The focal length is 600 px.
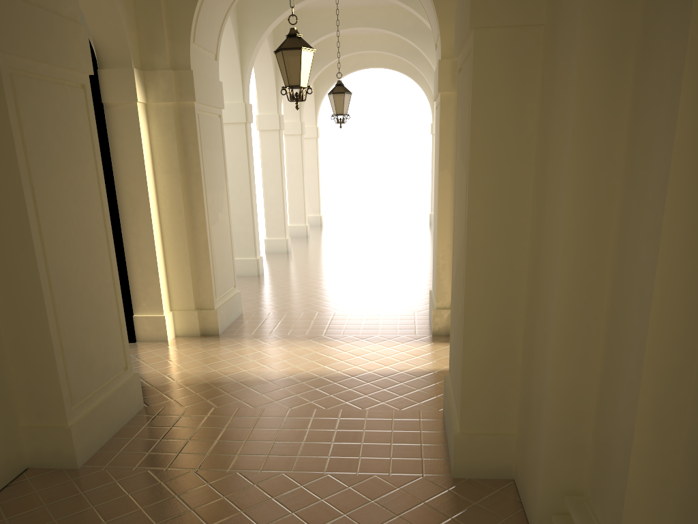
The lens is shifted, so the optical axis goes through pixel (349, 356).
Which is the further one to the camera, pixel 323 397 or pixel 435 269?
pixel 435 269

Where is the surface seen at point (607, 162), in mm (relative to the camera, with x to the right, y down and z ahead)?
(1521, -1143, 3510)

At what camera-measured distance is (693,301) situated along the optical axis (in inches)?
117

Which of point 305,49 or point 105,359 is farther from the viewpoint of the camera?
point 305,49

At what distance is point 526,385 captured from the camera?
4.73 m

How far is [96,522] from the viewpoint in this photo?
4801 mm

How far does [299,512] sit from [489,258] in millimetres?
2546

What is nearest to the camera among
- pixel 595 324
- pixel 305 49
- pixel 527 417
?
pixel 595 324

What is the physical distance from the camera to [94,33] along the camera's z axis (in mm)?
8201

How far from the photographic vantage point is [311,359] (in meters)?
8.58

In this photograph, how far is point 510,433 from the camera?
5.18 meters

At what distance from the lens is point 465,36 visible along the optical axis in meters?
4.51

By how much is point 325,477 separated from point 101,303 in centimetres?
296

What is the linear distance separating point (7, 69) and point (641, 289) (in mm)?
4884

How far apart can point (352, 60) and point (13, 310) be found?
859 inches

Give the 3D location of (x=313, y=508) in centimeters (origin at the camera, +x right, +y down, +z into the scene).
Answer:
(-29, 124, 491)

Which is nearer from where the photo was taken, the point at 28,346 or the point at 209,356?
the point at 28,346

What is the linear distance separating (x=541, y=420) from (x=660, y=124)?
205 cm

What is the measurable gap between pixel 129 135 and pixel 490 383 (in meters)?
6.64

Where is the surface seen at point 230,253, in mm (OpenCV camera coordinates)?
(-2122, -1851, 10650)

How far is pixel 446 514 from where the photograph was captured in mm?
4784

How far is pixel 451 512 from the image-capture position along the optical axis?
4.80 meters

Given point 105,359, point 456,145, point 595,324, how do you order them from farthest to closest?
point 105,359 > point 456,145 > point 595,324
